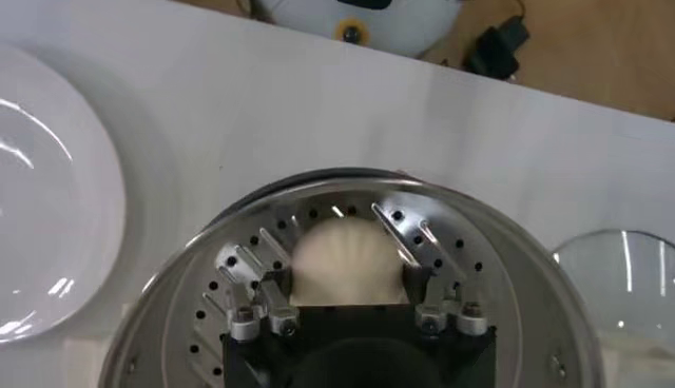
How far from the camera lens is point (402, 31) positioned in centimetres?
90.6

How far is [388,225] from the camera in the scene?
0.260 metres

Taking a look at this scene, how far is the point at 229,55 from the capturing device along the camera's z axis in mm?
379

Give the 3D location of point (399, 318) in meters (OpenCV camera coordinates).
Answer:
(0.025, 0.053, 0.153)

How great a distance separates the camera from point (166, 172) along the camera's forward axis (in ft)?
1.263

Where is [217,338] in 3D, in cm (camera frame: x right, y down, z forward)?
(-9.3, 10.5, 26.1)

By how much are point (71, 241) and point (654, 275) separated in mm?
704

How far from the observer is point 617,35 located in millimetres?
1380

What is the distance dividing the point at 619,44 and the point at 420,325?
176.8 cm

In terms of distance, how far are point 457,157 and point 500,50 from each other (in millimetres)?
1086

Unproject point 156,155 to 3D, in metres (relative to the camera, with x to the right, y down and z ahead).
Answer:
(-0.203, -0.047, 0.382)

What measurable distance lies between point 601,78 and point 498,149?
1.356m

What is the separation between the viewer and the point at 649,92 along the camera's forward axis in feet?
4.625

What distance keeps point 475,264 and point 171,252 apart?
32.1 cm

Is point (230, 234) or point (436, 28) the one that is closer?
point (230, 234)

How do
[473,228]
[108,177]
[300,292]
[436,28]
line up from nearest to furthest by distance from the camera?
[300,292] → [473,228] → [108,177] → [436,28]

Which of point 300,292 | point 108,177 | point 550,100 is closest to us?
point 300,292

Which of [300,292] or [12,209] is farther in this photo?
[12,209]

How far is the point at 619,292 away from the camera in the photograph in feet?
1.467

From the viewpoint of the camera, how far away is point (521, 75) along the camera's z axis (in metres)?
1.355

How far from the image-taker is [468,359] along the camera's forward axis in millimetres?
130

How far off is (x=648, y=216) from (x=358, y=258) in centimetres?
44.4
